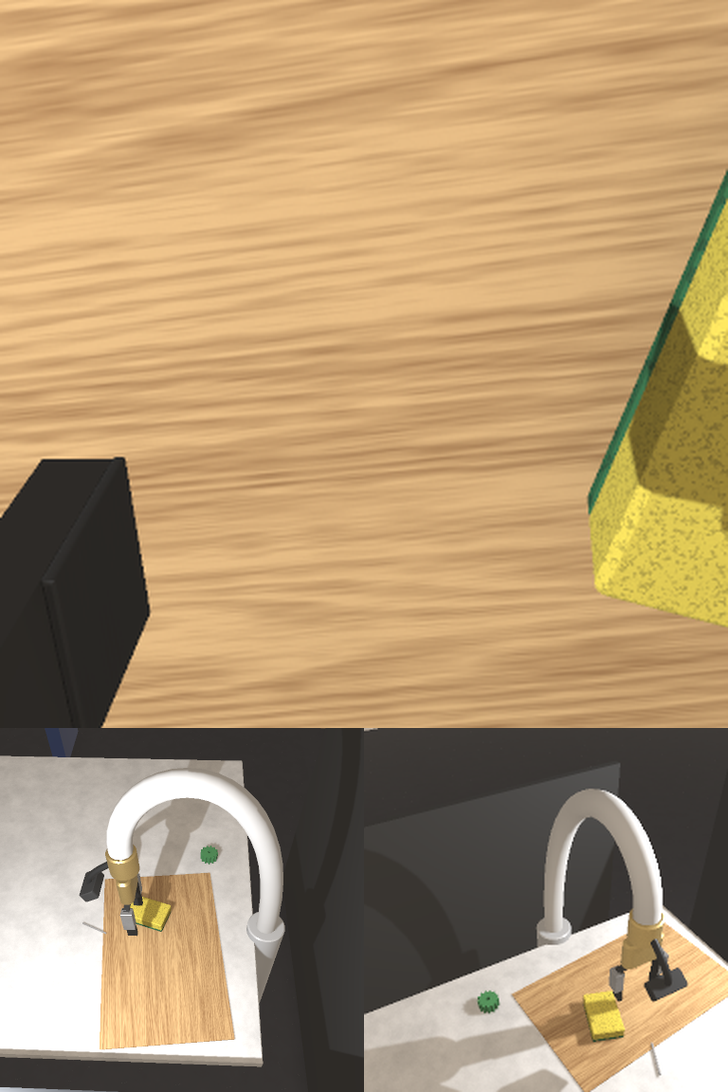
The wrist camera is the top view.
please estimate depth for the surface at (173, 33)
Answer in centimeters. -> Approximately 17.9 cm.
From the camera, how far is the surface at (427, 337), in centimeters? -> It's about 19.9 cm away.
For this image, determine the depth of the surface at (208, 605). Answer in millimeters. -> Its depth is about 239 mm.
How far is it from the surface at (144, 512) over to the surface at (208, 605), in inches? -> approx 1.1 in
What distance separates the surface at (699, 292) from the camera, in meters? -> Looks like 0.172 m.
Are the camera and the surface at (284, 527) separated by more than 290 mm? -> no
